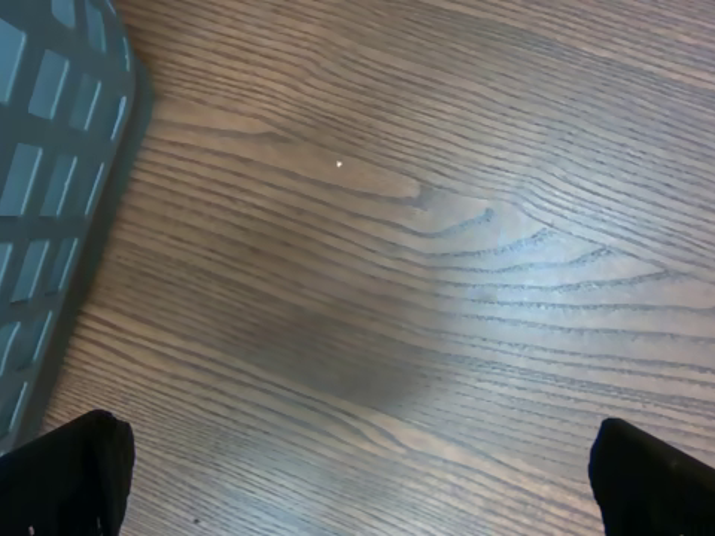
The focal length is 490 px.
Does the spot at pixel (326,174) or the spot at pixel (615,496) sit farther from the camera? The spot at pixel (326,174).
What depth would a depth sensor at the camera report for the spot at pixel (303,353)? 26.1 cm.
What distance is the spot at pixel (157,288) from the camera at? 26.5 cm.
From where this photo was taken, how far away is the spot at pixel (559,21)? 24.2 cm.
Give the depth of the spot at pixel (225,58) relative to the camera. 25.6 cm.
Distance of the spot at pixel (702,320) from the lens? 24.4 cm.
